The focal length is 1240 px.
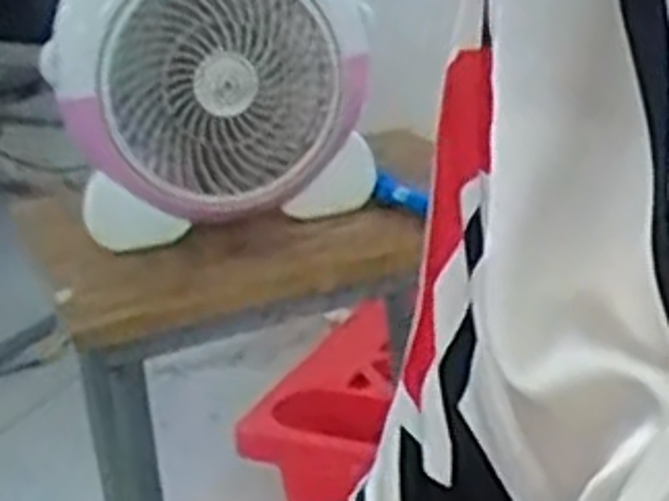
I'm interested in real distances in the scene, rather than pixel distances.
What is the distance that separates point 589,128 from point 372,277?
0.704 metres

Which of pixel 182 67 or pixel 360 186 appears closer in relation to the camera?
pixel 182 67

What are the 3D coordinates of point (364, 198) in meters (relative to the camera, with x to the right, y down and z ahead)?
(0.025, -0.044, 1.046)

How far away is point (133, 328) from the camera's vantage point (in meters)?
0.887

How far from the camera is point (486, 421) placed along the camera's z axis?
0.318 m

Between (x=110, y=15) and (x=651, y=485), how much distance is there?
77.8 cm

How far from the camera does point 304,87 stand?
990 mm

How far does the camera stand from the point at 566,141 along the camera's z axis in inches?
10.00

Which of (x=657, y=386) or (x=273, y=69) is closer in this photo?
(x=657, y=386)

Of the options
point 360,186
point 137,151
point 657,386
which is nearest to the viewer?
point 657,386

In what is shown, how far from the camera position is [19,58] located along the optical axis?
2.149m

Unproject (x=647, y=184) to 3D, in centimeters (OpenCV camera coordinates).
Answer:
(6.4, -1.4, 25.6)

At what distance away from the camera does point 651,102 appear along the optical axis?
0.252 m

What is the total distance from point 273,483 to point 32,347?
2.237 ft

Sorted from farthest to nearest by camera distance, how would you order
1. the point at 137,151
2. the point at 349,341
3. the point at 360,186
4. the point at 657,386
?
the point at 349,341 → the point at 360,186 → the point at 137,151 → the point at 657,386

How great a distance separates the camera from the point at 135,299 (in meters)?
0.911

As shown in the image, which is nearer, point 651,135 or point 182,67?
point 651,135

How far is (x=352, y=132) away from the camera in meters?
1.014

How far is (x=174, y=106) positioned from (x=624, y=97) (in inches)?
27.87

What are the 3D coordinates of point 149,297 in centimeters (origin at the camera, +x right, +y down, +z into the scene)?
(-13.7, 3.5, 91.6)

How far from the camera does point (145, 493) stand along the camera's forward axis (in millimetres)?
971

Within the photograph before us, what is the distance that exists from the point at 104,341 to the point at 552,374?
0.657 meters

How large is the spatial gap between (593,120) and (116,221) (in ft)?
2.413
